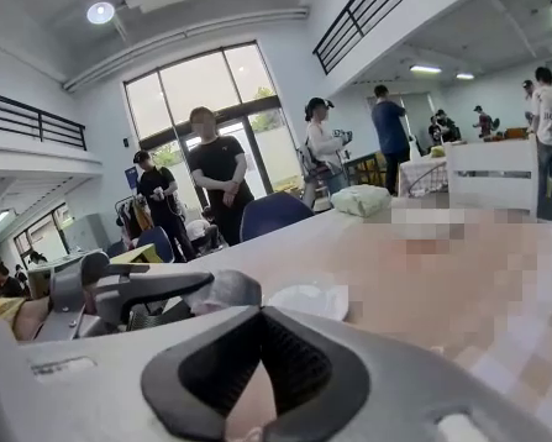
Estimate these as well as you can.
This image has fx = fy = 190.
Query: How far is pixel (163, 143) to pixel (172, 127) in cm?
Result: approx. 42 cm
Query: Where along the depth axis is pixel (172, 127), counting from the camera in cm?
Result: approx. 354 cm
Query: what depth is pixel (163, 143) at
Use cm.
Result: approx. 357 cm
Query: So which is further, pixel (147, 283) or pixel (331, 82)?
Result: pixel (331, 82)
